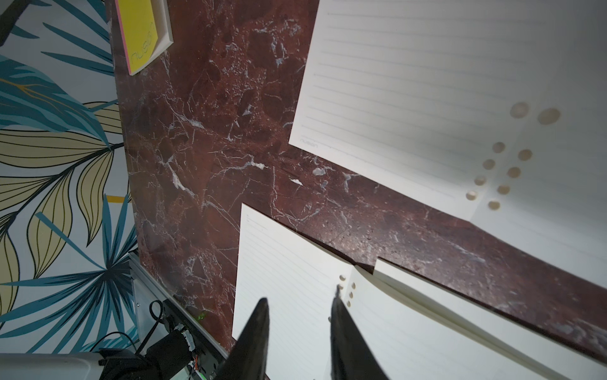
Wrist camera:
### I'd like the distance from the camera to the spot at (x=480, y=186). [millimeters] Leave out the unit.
128

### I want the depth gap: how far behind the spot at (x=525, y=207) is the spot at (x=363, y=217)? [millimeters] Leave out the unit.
63

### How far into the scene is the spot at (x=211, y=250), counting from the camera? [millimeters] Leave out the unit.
328

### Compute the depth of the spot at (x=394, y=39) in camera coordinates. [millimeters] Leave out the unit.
142

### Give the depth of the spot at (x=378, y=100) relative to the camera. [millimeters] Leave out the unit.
154

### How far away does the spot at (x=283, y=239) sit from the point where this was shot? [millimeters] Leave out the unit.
233

